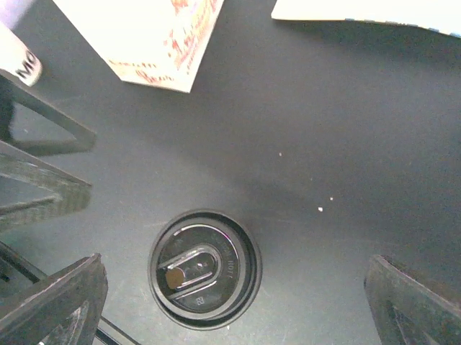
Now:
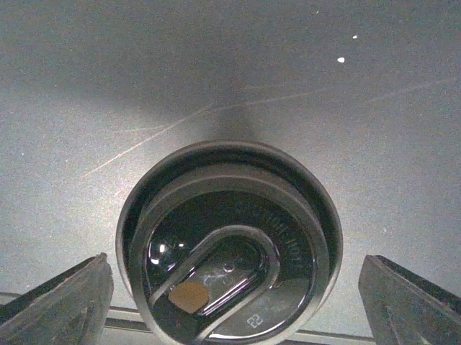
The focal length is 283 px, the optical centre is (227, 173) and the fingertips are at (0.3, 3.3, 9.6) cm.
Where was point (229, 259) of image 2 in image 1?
[200, 262]
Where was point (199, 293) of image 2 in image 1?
[179, 276]
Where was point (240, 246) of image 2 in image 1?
[207, 257]
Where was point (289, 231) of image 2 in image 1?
[231, 256]
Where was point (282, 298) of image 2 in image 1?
[218, 292]
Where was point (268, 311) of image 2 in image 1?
[208, 297]
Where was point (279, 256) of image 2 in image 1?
[222, 268]
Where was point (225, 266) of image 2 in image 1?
[198, 265]
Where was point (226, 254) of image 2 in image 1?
[200, 260]
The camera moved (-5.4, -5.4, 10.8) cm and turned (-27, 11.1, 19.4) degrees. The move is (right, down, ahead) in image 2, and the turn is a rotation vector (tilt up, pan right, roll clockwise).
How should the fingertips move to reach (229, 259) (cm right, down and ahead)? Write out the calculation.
In image 1: (200, 262)
Lens distortion: small
Corrected for the turn = (200, 262) rotated by (27, -11.1, -19.4) degrees = (154, 141)
Shift in y = 141 - 259 = -118 px
Pixels from centre = 141 - 173 = -32 px
Depth = (focal length * move down - pixels from centre * move ahead) / shift = (283 * (-5.4) - (-32) * 10.8) / (-118) = (-1528.2 - (-345.6)) / (-118) = -1182.6 / (-118) = 10.0 cm
Right of the camera = (x - centre x) * depth / focal length = (229 - 227) * 10.0 / 283 = 0.1 cm
Down from the camera = (y - centre y) * depth / focal length = (259 - 173) * 10.0 / 283 = 3.0 cm
From the fingertips = (right, down, depth) - fingertips = (0.1, 3.0, 10.0) - (0.3, 3.3, 9.6) = (-0.2, -0.3, 0.4) cm
Between the fingers? maybe
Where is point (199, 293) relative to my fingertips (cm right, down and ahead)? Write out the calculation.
In image 1: (179, 276)
Lens distortion: small
Corrected for the turn = (179, 276) rotated by (27, -11.1, -19.4) degrees = (140, 161)
Shift in y = 161 - 293 = -132 px
Pixels from centre = 161 - 173 = -12 px
Depth = (focal length * move down - pixels from centre * move ahead) / shift = (283 * (-5.4) - (-12) * 10.8) / (-132) = (-1528.2 - (-129.6)) / (-132) = -1398.6 / (-132) = 10.6 cm
Right of the camera = (x - centre x) * depth / focal length = (199 - 227) * 10.6 / 283 = -1.0 cm
Down from the camera = (y - centre y) * depth / focal length = (293 - 173) * 10.6 / 283 = 4.5 cm
From the fingertips = (right, down, depth) - fingertips = (-1.0, 4.5, 10.6) - (0.3, 3.3, 9.6) = (-1.3, 1.2, 1.0) cm
Between the fingers? maybe
